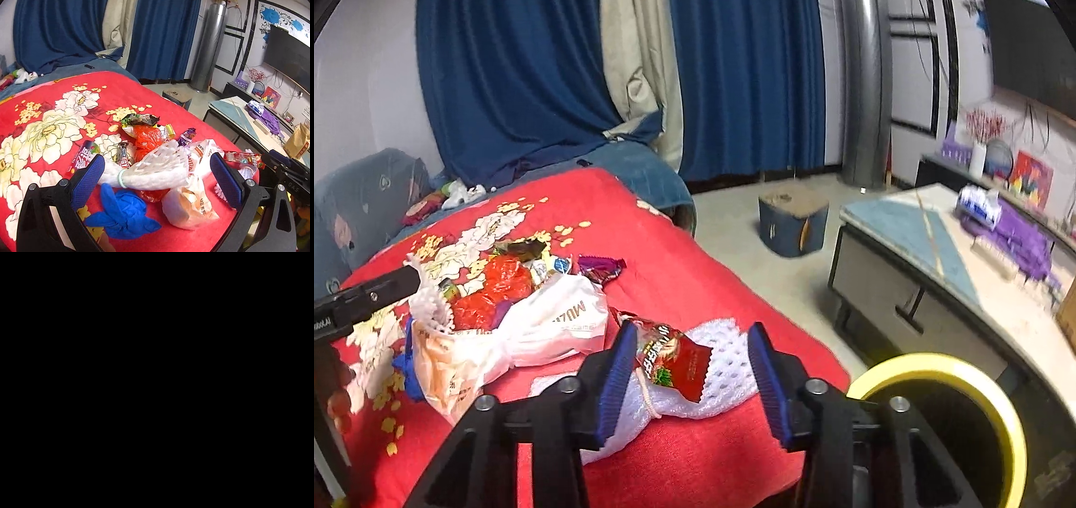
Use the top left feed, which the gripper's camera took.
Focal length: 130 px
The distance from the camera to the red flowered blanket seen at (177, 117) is 34.8 centimeters.
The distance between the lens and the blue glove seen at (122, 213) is 11.6 centimeters.
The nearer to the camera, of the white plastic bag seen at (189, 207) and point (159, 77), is the white plastic bag seen at (189, 207).
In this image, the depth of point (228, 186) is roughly 7.0 centimeters.
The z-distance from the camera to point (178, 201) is 11.4 centimeters.
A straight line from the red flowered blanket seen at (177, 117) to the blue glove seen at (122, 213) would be 27.9 centimeters long.
